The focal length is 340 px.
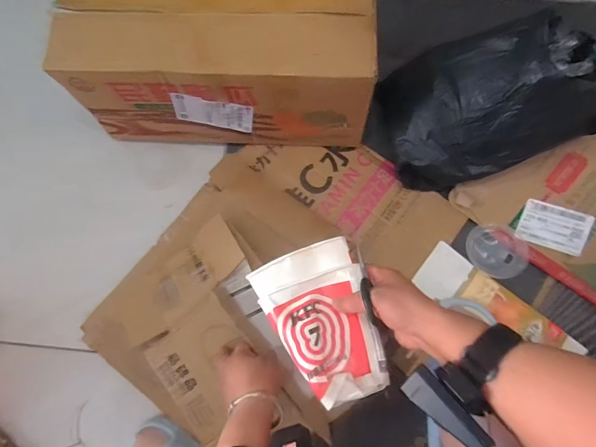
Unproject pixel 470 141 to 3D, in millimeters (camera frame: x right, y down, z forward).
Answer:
(270, -129, 536)

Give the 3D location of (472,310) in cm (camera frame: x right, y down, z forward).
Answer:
(27.5, 13.7, 55.1)

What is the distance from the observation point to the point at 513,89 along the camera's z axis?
476 millimetres

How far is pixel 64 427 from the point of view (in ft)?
1.773

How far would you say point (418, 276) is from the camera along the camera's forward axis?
1.921 feet

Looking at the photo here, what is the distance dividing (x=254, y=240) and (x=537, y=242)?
474 mm

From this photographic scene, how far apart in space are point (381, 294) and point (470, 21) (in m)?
0.730

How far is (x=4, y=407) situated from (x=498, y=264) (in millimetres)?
834

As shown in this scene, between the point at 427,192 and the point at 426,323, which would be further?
the point at 427,192

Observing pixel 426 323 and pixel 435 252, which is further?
pixel 435 252

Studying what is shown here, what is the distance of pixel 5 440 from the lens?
0.536 m

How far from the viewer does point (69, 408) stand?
1.799 ft

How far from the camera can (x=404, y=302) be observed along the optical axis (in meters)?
0.339

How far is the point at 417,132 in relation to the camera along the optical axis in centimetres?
56.2

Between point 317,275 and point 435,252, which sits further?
point 435,252

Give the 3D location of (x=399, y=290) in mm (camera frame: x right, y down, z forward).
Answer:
(102, 67, 352)

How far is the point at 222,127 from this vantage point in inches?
23.86

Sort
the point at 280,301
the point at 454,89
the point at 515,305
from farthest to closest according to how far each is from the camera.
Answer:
the point at 515,305 → the point at 454,89 → the point at 280,301

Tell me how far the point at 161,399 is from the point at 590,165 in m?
0.766

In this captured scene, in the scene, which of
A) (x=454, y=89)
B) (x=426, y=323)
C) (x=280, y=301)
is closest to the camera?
(x=426, y=323)

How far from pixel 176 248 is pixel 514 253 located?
0.574 m

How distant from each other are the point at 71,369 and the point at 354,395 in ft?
1.582

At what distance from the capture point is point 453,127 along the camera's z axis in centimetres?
53.9
